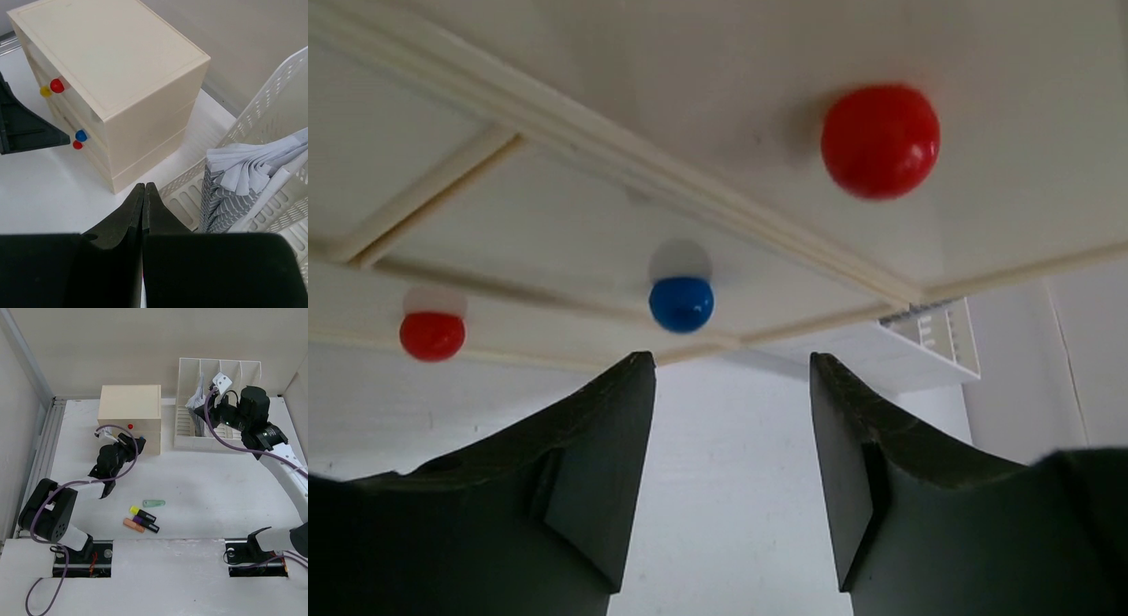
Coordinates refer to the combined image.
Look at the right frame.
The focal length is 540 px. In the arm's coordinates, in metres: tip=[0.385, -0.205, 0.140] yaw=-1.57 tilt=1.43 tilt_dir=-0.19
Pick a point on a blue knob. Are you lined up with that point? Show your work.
Blue knob: at (679, 305)
Where the gripper would land if lowered straight down: (486, 427)
Gap right in the picture ~ -0.010 m, ignoring height (the point only appears right of the landing spot because of the viewpoint)
Gap up in the picture ~ 0.017 m
Picture right, in the arm's axes = (cos(yaw), sin(yaw)) = (cos(-1.57), sin(-1.57)) = (0.001, -1.000)
Picture up, in the arm's axes = (-sin(yaw), cos(yaw)) = (1.000, 0.001)
Move = gap right * picture right + gap up * picture up = -0.010 * (0.001, -1.000) + 0.017 * (1.000, 0.001) = (0.017, 0.010) m
New position = tip + move = (0.385, -0.205) + (0.017, 0.010) = (0.402, -0.195) m
Length of the move = sqrt(0.017**2 + 0.010**2) = 0.01972 m
Lined up (within 0.02 m)? 0.01972 < 0.02, so yes
